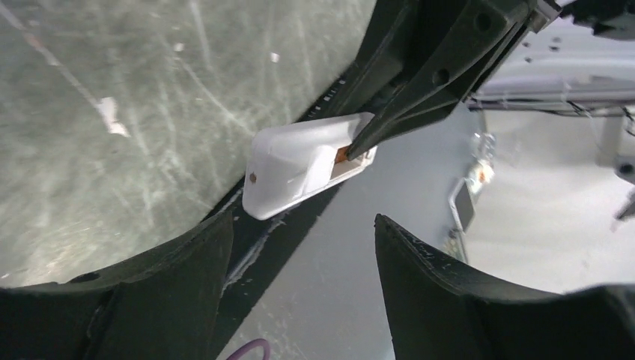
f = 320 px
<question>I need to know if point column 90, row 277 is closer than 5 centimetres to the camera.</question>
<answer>No.</answer>
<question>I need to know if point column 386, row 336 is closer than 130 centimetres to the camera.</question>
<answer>Yes.</answer>
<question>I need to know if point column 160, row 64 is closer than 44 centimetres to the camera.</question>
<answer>Yes.</answer>
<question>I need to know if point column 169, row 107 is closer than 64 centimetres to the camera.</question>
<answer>Yes.</answer>
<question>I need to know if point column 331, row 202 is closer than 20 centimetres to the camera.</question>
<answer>No.</answer>
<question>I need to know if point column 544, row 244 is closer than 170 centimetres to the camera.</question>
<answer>Yes.</answer>
